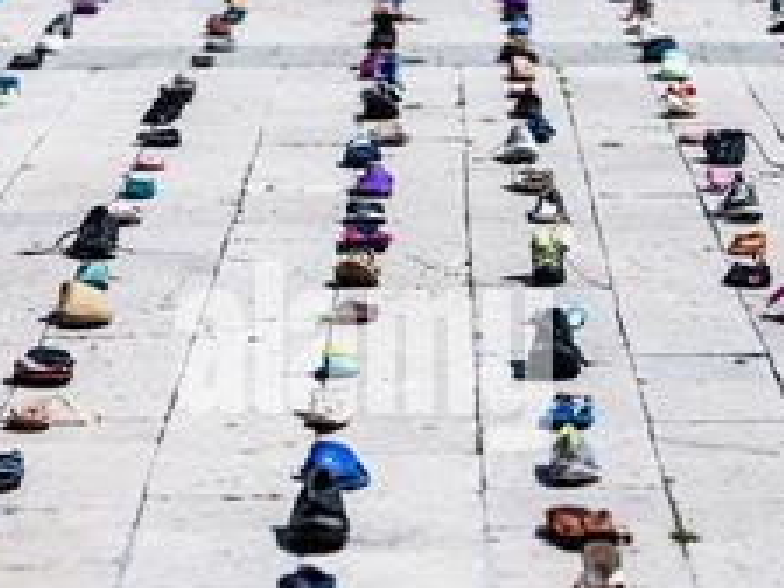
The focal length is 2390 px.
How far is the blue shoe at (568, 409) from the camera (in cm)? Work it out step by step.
Edges: (547, 411), (595, 411)
True span across the line of sight ≈ 29.8 cm
Apparent span = 595 - 547 = 48 px
Depth = focal length * true span / apparent span = 2390 * 29.8 / 48 = 1483.8 cm
